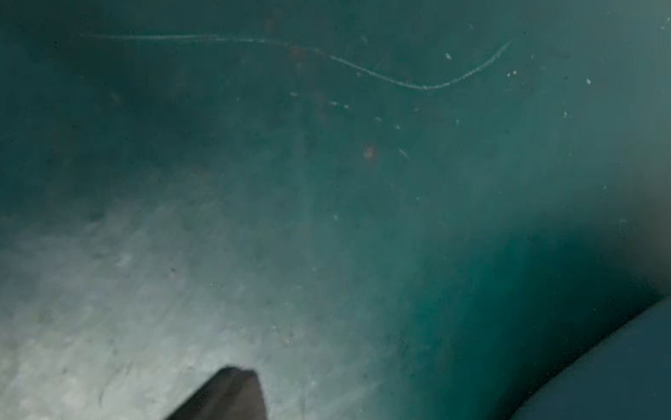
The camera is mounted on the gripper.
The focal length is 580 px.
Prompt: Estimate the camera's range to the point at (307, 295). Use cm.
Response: Its depth is about 16.4 cm.

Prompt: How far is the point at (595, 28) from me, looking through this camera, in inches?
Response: About 7.0 in.

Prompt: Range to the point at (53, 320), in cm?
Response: It's roughly 14.2 cm from the lens.

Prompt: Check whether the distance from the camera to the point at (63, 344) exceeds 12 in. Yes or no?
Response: No.

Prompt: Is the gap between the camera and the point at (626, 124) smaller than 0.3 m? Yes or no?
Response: Yes.

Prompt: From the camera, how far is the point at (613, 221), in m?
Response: That's 0.210 m.

